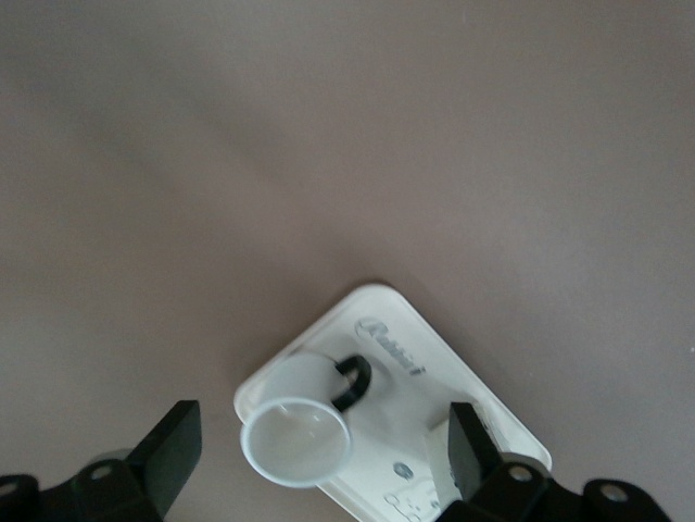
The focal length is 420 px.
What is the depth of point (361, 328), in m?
0.418
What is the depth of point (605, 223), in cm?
38.4
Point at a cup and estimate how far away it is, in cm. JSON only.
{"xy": [295, 437], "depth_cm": 42.4}
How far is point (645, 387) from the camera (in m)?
0.436
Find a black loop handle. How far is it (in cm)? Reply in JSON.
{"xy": [355, 363], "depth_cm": 41.2}
